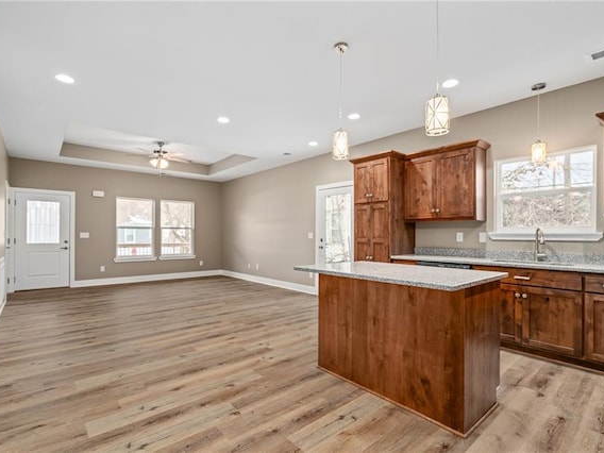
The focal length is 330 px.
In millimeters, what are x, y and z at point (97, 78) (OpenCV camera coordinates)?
(-2066, -1494, 3295)

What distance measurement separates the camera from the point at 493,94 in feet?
12.3

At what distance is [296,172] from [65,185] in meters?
4.97

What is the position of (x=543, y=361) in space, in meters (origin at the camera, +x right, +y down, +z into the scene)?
(2.30, 1.28, 3.23)

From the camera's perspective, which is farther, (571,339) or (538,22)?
(571,339)

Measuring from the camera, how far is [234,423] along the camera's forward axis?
2.13m

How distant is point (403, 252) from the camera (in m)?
4.75

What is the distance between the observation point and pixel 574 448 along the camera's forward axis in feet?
6.39

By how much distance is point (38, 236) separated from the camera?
673 cm

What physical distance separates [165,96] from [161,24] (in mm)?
1398

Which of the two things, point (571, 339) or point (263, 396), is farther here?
point (571, 339)

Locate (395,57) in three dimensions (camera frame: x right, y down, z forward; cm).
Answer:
(82, -150, 298)

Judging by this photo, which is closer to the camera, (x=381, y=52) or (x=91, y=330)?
(x=381, y=52)

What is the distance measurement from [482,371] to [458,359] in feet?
1.08

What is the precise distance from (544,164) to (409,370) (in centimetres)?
293

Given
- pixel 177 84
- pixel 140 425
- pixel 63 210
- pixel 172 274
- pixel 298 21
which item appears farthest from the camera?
pixel 172 274

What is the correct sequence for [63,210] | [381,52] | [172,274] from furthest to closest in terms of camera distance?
[172,274], [63,210], [381,52]

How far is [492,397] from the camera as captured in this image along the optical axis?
2.37 meters

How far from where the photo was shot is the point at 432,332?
86.0 inches

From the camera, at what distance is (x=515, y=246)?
12.8 ft

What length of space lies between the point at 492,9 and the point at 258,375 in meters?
3.31

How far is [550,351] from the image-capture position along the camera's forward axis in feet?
10.5

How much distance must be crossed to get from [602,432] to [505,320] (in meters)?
1.43
